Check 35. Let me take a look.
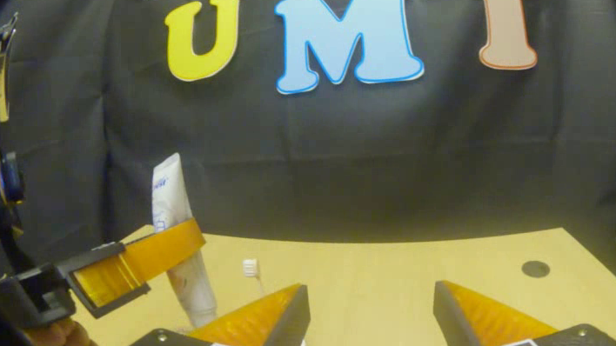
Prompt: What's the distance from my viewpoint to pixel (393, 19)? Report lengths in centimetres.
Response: The estimated depth of pixel (393, 19) from the camera is 49.9 centimeters.

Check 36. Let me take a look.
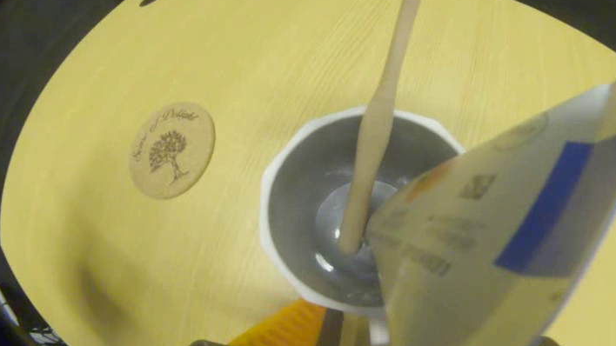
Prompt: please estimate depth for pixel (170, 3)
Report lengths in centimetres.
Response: The estimated depth of pixel (170, 3) from the camera is 31.8 centimeters.

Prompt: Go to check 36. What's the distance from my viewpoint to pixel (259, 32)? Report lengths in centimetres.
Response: The range from the camera to pixel (259, 32) is 25.2 centimeters.

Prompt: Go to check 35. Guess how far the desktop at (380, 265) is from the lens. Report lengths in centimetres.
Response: The camera is separated from the desktop at (380, 265) by 45.4 centimeters.

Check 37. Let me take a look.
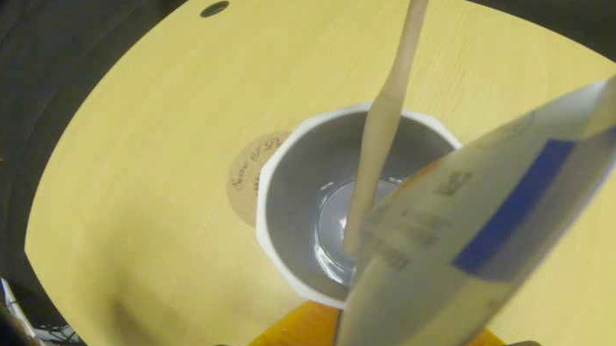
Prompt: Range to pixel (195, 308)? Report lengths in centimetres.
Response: Pixel (195, 308) sits 21.4 centimeters from the camera.

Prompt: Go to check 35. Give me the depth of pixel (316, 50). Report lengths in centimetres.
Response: Seen from the camera, pixel (316, 50) lies at a depth of 58.3 centimeters.

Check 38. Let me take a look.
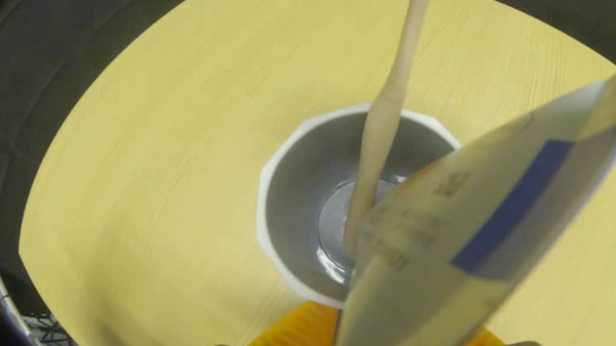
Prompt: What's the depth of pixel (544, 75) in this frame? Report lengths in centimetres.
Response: Pixel (544, 75) is at a depth of 19.6 centimeters.

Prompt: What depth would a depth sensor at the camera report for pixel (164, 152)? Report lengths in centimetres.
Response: The distance from the camera to pixel (164, 152) comes out to 24.8 centimeters.

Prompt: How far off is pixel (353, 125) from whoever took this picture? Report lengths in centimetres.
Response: The picture puts pixel (353, 125) at a depth of 11.4 centimeters.

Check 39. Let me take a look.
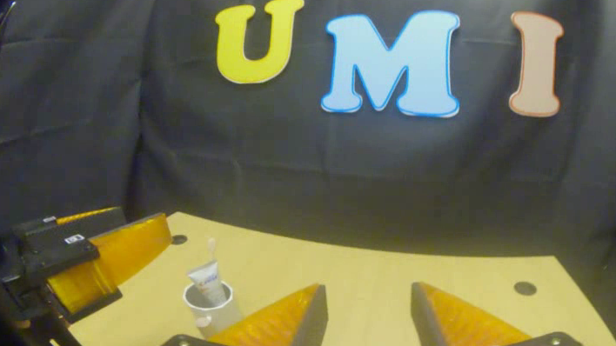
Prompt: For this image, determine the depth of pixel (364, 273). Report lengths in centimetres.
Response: Pixel (364, 273) is at a depth of 55.8 centimeters.

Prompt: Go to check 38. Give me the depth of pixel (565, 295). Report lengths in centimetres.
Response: The distance between the lens and pixel (565, 295) is 12.9 centimeters.

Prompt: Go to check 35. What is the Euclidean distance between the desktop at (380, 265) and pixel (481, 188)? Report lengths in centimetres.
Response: The direct distance between the desktop at (380, 265) and pixel (481, 188) works out to 30.0 centimeters.

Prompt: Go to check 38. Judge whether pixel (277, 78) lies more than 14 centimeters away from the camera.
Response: yes

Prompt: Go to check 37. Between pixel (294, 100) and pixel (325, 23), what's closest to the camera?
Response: Of pixel (294, 100) and pixel (325, 23), the shallower in depth is pixel (294, 100).

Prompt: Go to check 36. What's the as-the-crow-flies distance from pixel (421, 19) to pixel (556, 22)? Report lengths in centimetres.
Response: Straight-line distance, pixel (421, 19) to pixel (556, 22): 21.1 centimeters.

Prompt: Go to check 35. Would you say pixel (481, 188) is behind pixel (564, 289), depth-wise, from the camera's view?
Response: yes

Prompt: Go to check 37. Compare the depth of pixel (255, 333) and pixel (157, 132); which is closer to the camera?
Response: Of pixel (255, 333) and pixel (157, 132), the lower depth value goes to pixel (255, 333).

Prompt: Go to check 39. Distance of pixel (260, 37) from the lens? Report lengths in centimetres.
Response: The camera is separated from pixel (260, 37) by 74.2 centimeters.

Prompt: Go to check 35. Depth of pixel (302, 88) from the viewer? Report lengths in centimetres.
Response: The depth of pixel (302, 88) is 61.9 centimeters.

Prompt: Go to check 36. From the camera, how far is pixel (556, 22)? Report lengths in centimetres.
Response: Pixel (556, 22) is at a depth of 20.0 centimeters.

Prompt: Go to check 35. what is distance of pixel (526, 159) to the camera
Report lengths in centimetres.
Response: The distance from the camera to pixel (526, 159) is 46.4 centimeters.

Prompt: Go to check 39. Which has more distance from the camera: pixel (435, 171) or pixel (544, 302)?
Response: Between pixel (544, 302) and pixel (435, 171), the greater distance from the camera belongs to pixel (435, 171).

